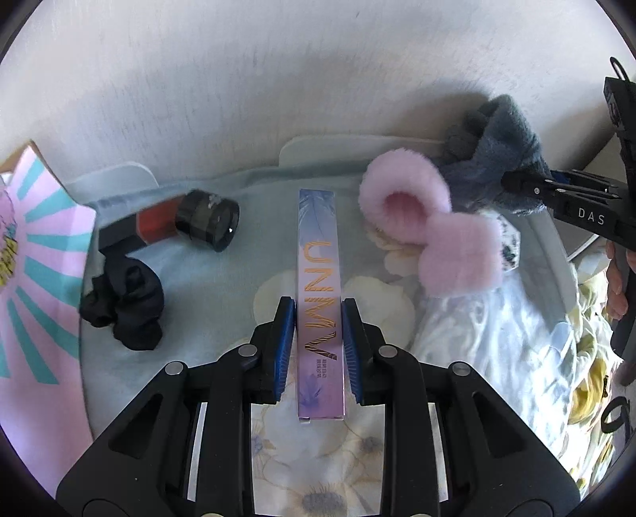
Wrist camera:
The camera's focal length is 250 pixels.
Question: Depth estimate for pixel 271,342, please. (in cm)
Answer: The z-distance from the camera to pixel 271,342 is 8.8 centimetres.

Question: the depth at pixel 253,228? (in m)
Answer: The distance between the lens and pixel 253,228 is 0.232 metres.

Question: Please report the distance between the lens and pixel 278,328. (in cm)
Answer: From the viewpoint of this photo, pixel 278,328 is 9.6 centimetres away.

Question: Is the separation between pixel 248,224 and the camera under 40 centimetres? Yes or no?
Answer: yes

